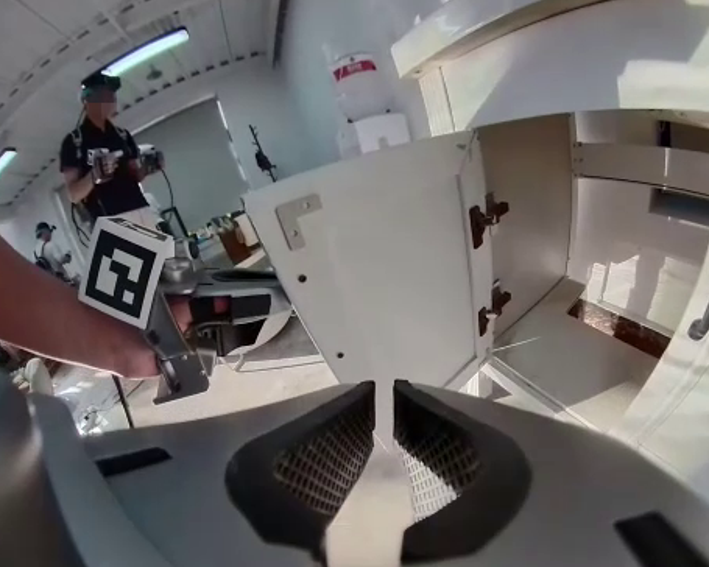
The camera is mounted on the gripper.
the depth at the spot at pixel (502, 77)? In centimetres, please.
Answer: The z-distance from the camera to the spot at pixel (502, 77) is 16.3cm.
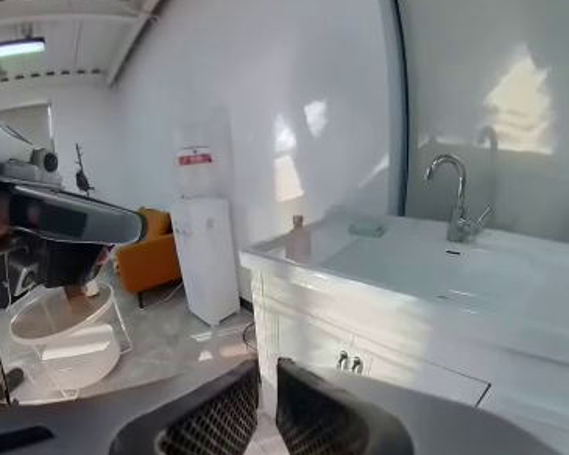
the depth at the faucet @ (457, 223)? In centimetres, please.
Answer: The z-distance from the camera to the faucet @ (457, 223) is 64.3cm.
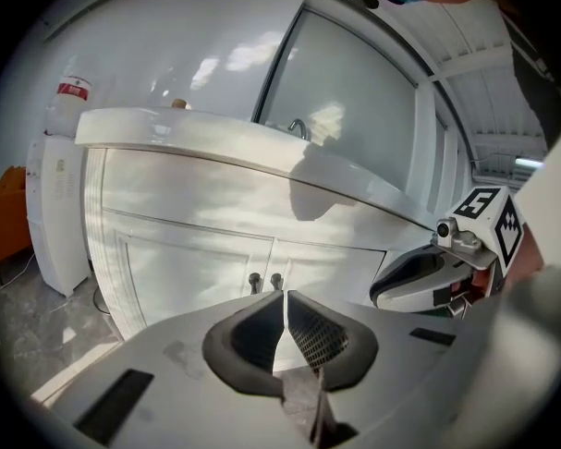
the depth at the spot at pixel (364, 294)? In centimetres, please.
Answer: The z-distance from the camera to the spot at pixel (364, 294) is 33.0cm.
